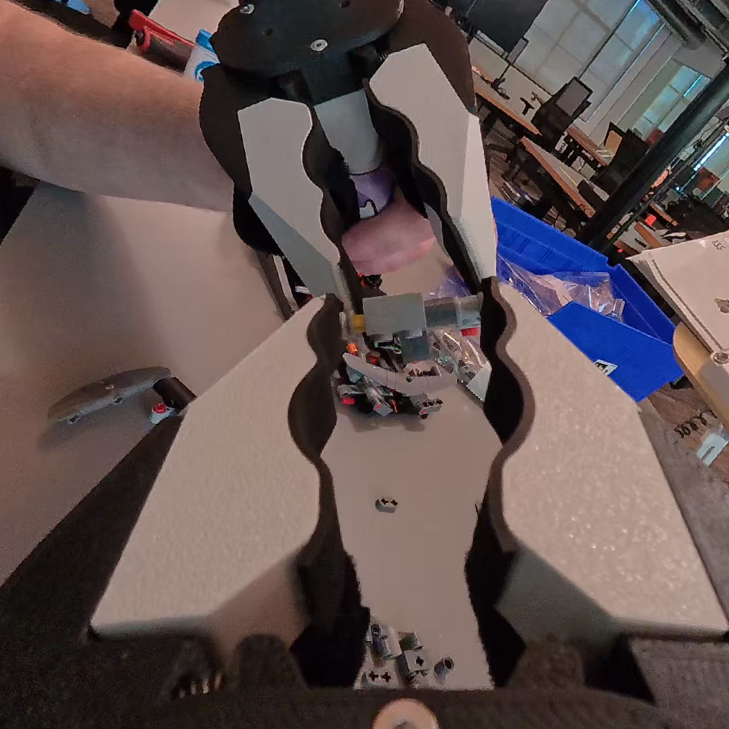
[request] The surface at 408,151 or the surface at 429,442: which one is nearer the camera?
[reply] The surface at 408,151.
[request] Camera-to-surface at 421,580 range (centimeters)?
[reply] Roughly 33.5 centimeters.
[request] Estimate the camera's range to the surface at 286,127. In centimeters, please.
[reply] Roughly 18.7 centimeters.
